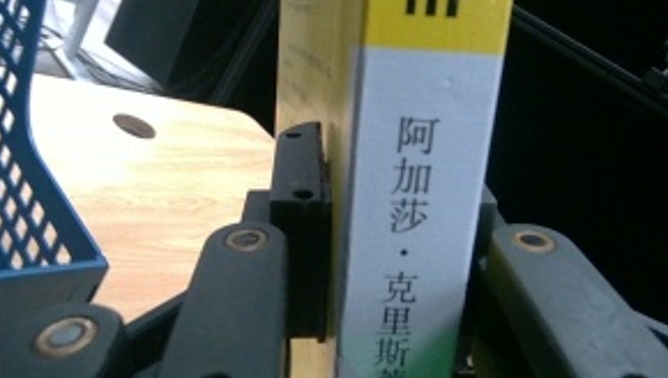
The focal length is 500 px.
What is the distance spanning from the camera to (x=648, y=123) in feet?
3.68

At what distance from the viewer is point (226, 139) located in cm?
66.4

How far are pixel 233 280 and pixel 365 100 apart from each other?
1.18 inches

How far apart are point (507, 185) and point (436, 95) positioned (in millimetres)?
1318

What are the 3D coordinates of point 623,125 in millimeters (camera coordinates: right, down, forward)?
(666, -146, 1148)

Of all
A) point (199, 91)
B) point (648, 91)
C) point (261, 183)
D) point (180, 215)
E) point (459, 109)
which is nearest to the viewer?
point (459, 109)

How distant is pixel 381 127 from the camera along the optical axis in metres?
0.07

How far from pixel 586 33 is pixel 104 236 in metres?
1.18

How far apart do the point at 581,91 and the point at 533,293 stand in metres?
1.28

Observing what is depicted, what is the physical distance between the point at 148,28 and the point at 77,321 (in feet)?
7.03

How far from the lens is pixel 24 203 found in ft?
0.91

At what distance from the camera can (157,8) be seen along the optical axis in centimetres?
192.9

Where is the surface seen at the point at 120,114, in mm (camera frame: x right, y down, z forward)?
(-240, -84, 556)

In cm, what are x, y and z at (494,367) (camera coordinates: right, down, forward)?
(2.4, 2.7, 7.5)

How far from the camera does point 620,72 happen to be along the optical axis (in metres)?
1.13

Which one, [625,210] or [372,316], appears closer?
[372,316]

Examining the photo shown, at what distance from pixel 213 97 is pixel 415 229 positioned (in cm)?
180.9

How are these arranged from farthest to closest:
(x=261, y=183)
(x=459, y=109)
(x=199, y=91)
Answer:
(x=199, y=91) > (x=261, y=183) > (x=459, y=109)

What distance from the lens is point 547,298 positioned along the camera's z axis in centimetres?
6.5

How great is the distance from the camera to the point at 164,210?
17.82 inches

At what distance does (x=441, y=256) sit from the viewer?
0.07m

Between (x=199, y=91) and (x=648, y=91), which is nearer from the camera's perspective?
(x=648, y=91)
